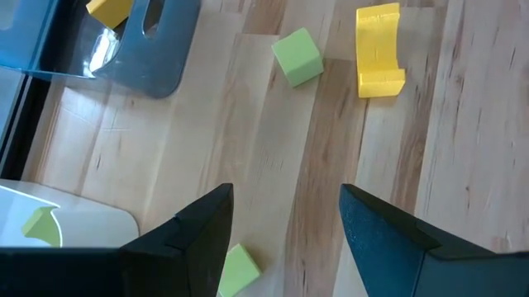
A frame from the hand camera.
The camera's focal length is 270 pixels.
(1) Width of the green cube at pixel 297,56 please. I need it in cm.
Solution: 3.2 cm
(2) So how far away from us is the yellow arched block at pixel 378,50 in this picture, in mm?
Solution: 210 mm
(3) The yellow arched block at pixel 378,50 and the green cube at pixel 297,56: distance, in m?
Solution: 0.065 m
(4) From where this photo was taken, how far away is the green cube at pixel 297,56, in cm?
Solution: 20.8 cm
